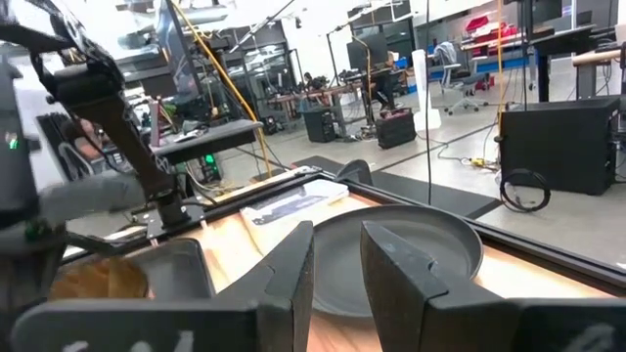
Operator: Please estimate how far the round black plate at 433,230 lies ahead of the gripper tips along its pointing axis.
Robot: Approximately 32.1 centimetres.
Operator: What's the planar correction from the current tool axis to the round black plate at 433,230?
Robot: 17.4 centimetres right, 18.6 centimetres down.
